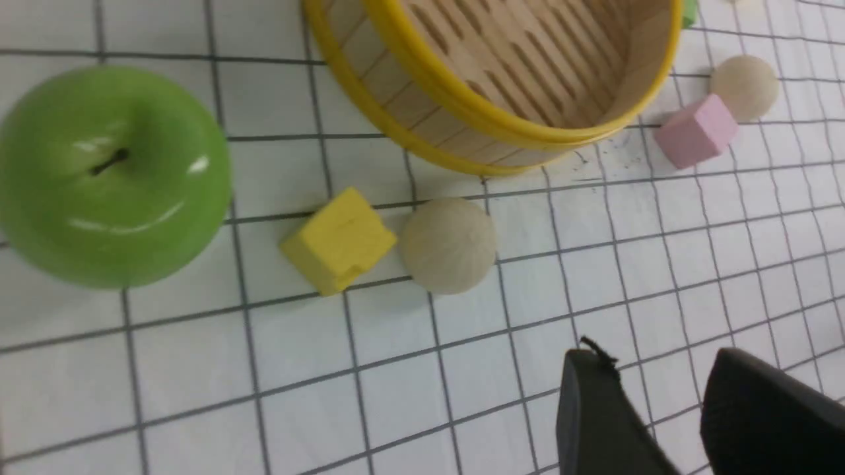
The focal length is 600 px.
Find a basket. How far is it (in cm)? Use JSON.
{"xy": [494, 81], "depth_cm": 33.2}
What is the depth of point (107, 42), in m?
0.267
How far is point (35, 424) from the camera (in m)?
0.230
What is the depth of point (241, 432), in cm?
26.4
